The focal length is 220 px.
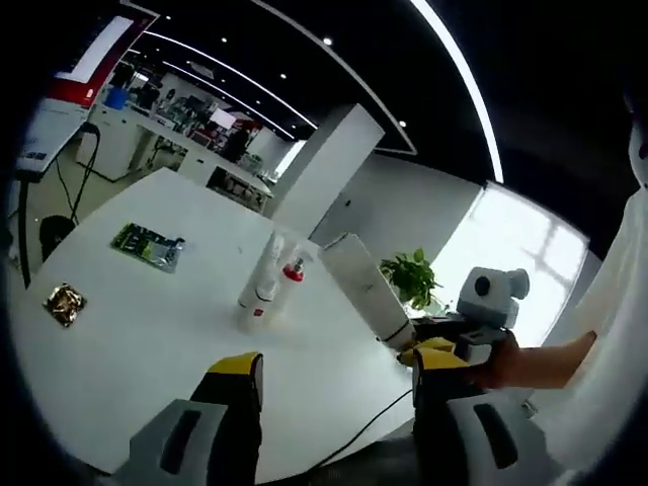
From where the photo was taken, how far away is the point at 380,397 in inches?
15.58

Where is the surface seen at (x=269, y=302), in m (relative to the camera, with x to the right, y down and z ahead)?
(-0.108, 0.076, 0.343)

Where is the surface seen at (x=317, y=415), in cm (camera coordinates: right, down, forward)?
(-2.7, 24.9, 26.8)

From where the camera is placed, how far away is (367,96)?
2.540 metres

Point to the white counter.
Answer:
(153, 334)

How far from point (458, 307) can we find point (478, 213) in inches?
109.55

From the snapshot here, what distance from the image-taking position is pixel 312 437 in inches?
8.73

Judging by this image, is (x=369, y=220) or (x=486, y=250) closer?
(x=486, y=250)

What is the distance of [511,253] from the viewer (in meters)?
1.886

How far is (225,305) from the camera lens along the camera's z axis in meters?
0.369

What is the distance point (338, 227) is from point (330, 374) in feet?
11.269

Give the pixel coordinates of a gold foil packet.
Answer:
(65, 303)

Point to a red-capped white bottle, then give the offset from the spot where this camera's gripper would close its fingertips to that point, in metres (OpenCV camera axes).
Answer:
(292, 275), offset (-0.074, -0.016, 0.258)

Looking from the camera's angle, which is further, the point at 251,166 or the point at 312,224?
the point at 251,166

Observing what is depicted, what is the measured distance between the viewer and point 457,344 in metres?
0.160

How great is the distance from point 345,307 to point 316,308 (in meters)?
0.184

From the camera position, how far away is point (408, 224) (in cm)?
291.8

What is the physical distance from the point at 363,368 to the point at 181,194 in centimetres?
85.2

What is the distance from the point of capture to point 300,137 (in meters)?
4.967

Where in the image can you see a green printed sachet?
(148, 246)

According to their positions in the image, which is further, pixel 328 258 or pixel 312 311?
pixel 312 311
